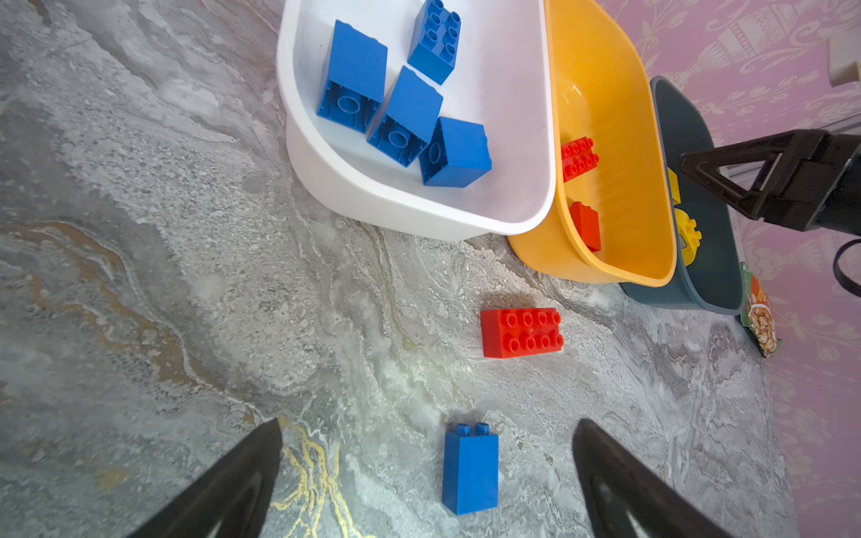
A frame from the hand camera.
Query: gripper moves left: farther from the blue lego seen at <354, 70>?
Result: No
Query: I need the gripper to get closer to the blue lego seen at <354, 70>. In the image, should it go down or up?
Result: Up
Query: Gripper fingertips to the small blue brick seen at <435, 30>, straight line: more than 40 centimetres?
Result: No
